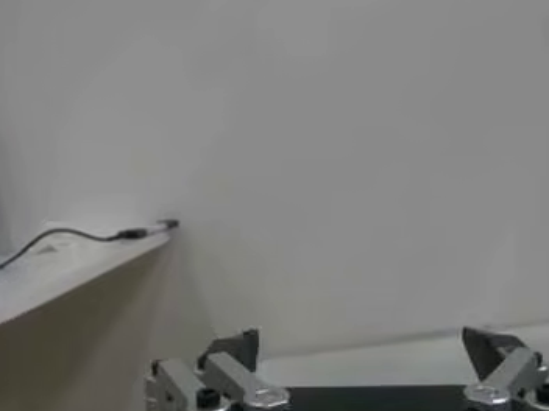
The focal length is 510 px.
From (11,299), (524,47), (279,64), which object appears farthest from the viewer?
(279,64)

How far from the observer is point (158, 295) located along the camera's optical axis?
0.776m

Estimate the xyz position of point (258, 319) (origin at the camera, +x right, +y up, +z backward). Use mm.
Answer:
(-22, -165, -744)

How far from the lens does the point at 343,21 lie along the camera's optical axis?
656 mm

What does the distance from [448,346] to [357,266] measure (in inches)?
6.25

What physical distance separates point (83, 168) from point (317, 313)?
1.303ft

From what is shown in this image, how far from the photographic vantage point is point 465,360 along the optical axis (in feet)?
1.955

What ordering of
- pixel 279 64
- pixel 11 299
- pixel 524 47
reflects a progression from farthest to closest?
1. pixel 279 64
2. pixel 524 47
3. pixel 11 299

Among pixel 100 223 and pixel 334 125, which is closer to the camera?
pixel 334 125

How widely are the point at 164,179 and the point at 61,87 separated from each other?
0.197 metres

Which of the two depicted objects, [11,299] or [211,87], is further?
[211,87]

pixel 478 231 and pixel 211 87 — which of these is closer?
pixel 478 231

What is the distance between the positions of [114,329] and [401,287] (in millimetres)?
436

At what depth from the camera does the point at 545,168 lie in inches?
24.36

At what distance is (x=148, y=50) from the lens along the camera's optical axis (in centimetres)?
72.8

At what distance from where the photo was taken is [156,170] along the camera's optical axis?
29.50 inches

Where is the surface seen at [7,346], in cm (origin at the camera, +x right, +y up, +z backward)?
(-41.8, -22.3, -85.2)

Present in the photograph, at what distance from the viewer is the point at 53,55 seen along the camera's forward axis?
30.11 inches

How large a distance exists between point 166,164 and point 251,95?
15.7cm

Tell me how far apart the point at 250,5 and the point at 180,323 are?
458 millimetres

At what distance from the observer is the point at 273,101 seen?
694 mm

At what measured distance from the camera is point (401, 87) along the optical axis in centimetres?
64.9

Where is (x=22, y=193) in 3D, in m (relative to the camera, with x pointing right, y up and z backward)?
(-0.371, 0.017, -0.809)
